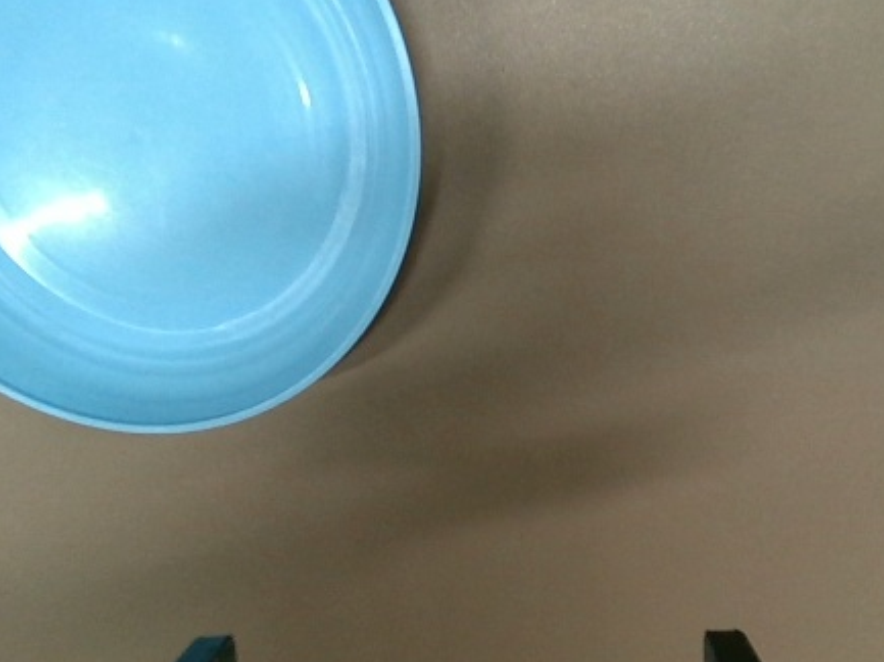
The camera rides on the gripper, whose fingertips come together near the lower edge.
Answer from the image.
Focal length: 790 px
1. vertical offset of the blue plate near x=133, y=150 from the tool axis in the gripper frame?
Up: 4.5 in
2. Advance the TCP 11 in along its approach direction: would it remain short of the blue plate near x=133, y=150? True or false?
False
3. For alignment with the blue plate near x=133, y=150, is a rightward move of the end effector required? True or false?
False
